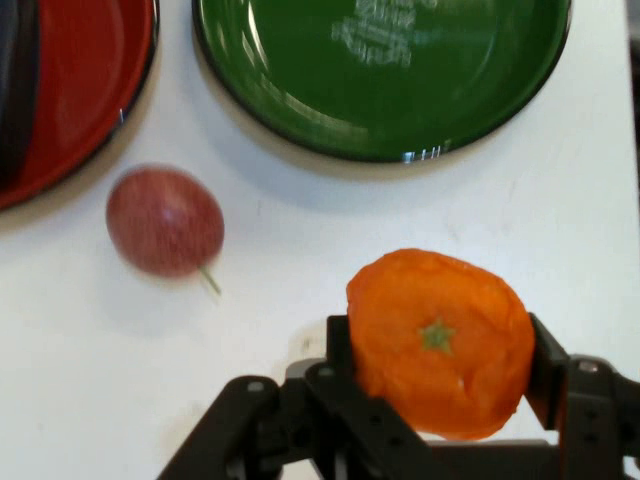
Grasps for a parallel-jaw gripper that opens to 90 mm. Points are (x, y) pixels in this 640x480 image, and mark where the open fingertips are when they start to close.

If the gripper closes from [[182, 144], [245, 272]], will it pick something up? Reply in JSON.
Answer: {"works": false, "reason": "slips"}

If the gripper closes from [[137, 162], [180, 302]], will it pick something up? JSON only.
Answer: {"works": true}

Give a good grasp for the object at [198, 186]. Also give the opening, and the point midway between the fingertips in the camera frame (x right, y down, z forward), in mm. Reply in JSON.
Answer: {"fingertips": [[118, 279], [218, 176]], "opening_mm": 79, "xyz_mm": [-84, -7, 338]}

